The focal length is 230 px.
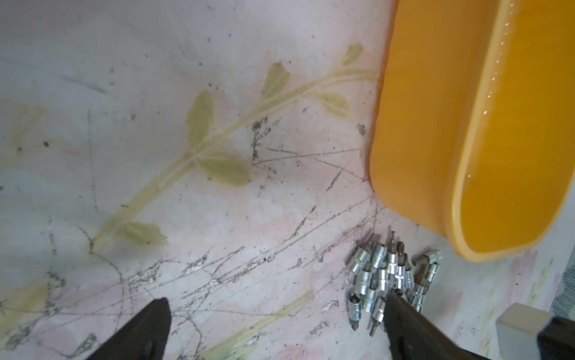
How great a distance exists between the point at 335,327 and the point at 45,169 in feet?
0.685

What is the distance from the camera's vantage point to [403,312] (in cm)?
8.6

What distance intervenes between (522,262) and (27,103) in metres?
0.569

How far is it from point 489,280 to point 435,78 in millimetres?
339

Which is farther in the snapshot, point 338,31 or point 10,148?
point 338,31

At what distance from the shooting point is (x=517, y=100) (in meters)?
0.208

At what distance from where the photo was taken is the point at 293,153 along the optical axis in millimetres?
139

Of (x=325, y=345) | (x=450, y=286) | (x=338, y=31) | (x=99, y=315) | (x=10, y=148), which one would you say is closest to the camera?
(x=10, y=148)

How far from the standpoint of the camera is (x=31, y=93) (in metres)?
0.080

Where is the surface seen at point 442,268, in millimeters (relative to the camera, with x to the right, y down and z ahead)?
(169, 90, 258)

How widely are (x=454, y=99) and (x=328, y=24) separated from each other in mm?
77

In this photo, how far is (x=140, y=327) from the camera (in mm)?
75

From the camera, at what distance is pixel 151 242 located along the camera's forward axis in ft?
0.362

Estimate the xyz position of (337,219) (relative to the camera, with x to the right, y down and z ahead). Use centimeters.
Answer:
(3.6, 2.7, 16.8)

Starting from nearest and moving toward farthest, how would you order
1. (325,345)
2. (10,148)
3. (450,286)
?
1. (10,148)
2. (325,345)
3. (450,286)

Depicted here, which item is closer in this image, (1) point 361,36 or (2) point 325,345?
(1) point 361,36

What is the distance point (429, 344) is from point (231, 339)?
11.8 cm

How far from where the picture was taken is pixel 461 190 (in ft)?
0.356

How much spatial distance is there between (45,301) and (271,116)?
0.131m

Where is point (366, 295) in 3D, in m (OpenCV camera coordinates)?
(0.065, 0.090, 0.192)

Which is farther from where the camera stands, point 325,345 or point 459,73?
point 325,345

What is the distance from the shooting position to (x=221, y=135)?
0.383 feet

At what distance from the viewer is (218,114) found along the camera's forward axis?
114mm
